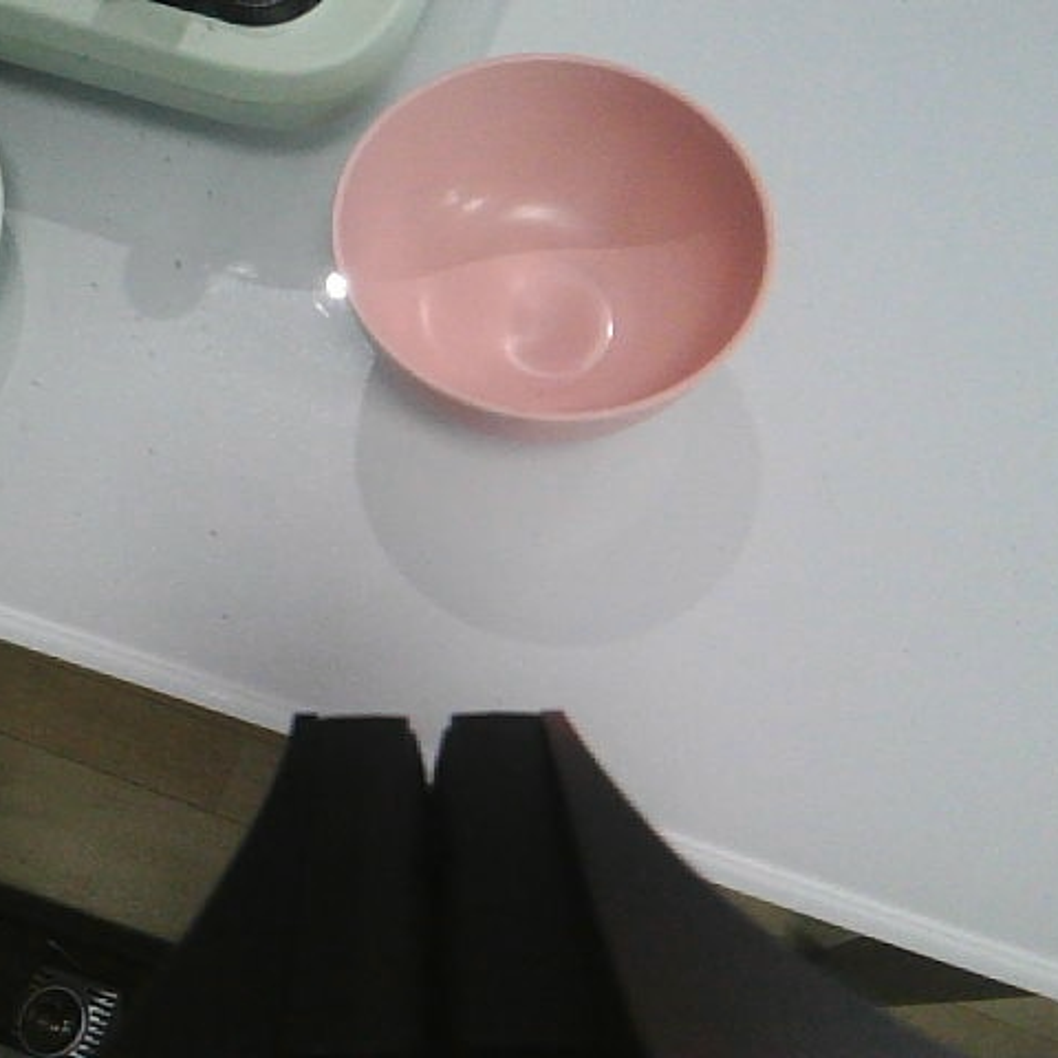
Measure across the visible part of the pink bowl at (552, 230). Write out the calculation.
Real size: about 13.5 cm
Opposite edges: (333, 238), (768, 238)
Size in the image = 768 - 333 = 435 px
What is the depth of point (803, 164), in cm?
41.6
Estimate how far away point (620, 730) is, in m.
0.34
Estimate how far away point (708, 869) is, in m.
0.32
